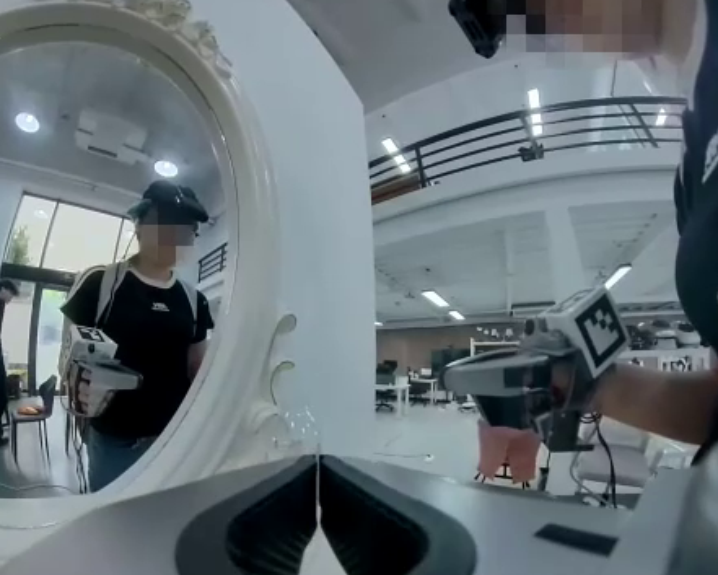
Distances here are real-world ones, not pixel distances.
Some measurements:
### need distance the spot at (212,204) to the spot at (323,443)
43.2 centimetres.

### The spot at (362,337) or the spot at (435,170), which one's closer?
The spot at (362,337).

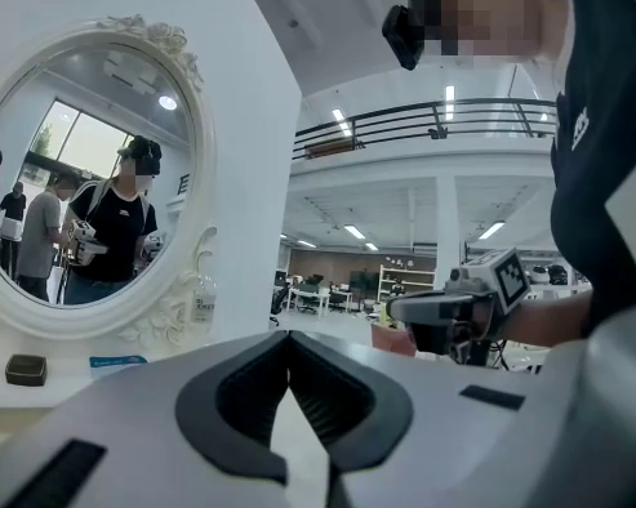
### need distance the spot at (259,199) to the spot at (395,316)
58.0 centimetres.

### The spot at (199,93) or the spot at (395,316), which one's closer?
The spot at (395,316).

